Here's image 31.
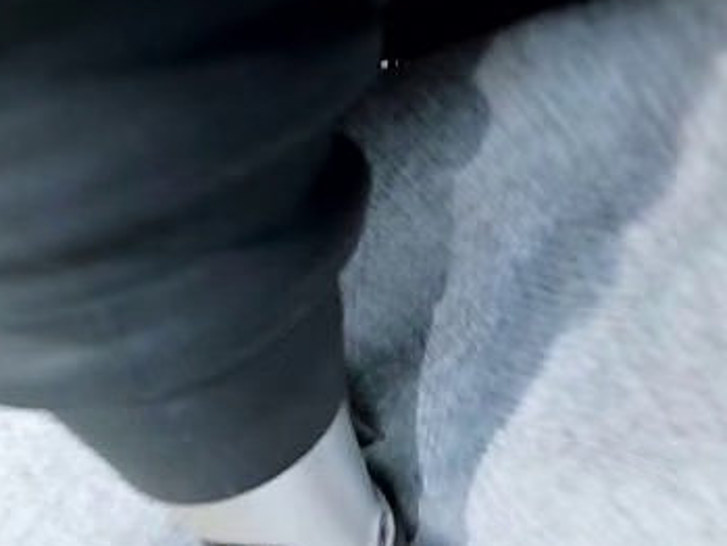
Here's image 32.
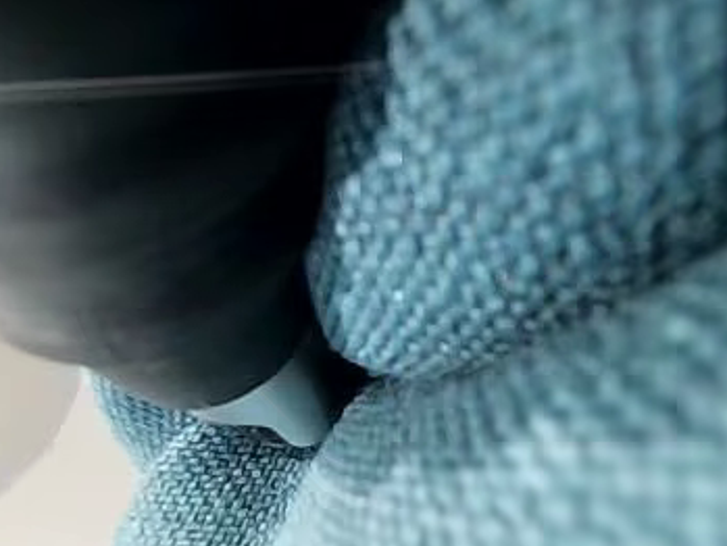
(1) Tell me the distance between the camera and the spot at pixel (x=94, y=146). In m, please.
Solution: Around 0.054 m.
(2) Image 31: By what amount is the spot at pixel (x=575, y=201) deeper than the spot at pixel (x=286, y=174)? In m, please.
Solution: Estimated 0.040 m.
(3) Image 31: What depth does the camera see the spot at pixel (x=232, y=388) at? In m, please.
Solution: Approximately 0.066 m.
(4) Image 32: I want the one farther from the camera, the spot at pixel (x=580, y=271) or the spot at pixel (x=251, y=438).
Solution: I think the spot at pixel (x=251, y=438).
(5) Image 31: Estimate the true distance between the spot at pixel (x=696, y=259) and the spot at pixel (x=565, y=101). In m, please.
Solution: Estimated: 0.036 m.
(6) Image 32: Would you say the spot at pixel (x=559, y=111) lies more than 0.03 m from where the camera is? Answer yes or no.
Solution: yes
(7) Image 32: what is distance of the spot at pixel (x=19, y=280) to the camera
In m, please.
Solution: About 0.062 m from the camera.
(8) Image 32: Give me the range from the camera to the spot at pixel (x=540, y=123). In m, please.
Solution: The camera is 0.049 m from the spot at pixel (x=540, y=123).
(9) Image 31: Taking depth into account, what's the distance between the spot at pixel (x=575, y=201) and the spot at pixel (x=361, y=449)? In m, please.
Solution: My estimate is 0.052 m.
